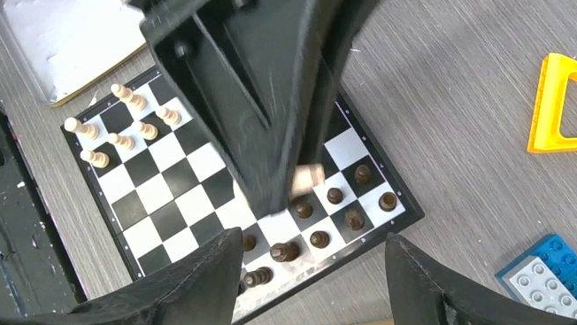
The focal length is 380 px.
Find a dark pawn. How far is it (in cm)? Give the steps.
Pixel: (284, 251)
Opposite edges: (270, 254), (299, 250)
Apparent span = √((299 - 270)² + (254 - 250)²) = 29 px
True span ≈ 2.8 cm
Distance from the camera = focal length · true span / apparent span = 380 · 2.8 / 29 = 36.7 cm
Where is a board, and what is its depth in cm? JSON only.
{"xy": [169, 204], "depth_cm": 38.8}
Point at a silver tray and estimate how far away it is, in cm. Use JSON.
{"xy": [67, 27], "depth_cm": 44.6}
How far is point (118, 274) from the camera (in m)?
0.40
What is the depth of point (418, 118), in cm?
38.5
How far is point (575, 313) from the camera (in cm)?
31.1
